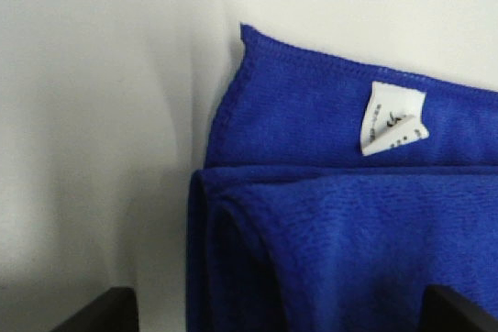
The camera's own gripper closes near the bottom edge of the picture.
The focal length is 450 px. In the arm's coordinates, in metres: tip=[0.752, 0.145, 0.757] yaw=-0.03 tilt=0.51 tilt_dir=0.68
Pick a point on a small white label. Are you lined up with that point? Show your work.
Small white label: pixel (392, 118)
Going straight down, the gripper lands at: (278, 319)
Gap right in the picture ≈ 0.057 m
Gap up in the picture ≈ 0.060 m
Picture right, in the arm's axes = (cos(yaw), sin(yaw)) = (cos(-0.03), sin(-0.03)) = (1.000, -0.030)
Picture up, in the arm's axes = (-sin(yaw), cos(yaw)) = (0.030, 1.000)
Move = gap right * picture right + gap up * picture up = 0.057 * (1.000, -0.030) + 0.060 * (0.030, 1.000) = (0.059, 0.058) m
Goal = tip + move = (0.752, 0.145) + (0.059, 0.058) = (0.811, 0.203) m
Distance to move = sqrt(0.059^2 + 0.058^2) = 0.083 m
Lined up (within 0.02 m)? 0.083 >= 0.02, so no
